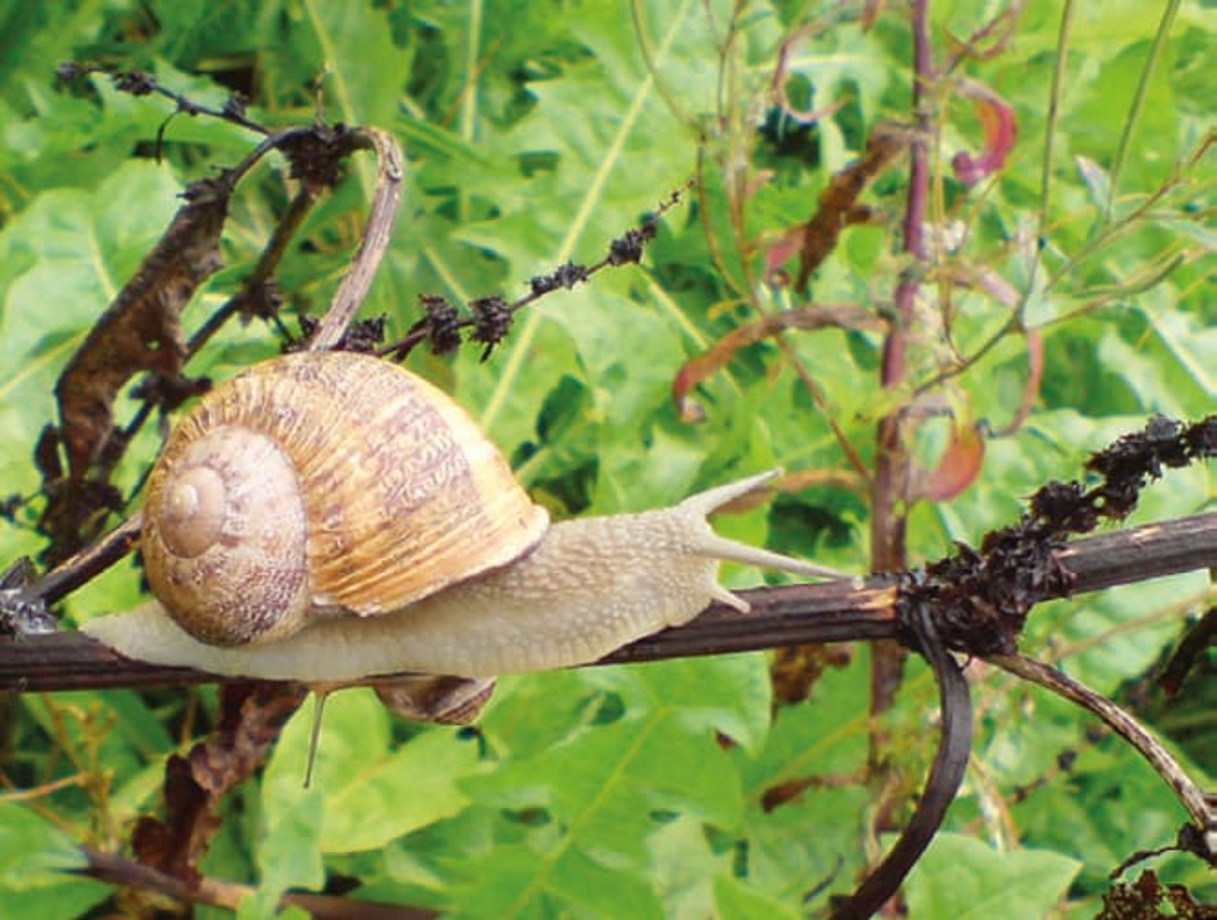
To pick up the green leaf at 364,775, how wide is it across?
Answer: To fit around the green leaf at 364,775, the fingers should spread 2.1 cm.
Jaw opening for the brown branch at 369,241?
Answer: Side to side, the width of the brown branch at 369,241 is about 0.2 cm.
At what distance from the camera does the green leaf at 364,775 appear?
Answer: The green leaf at 364,775 has a depth from the camera of 19.8 cm.
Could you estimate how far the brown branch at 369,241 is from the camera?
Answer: From the lens, the brown branch at 369,241 is about 15.8 cm away.
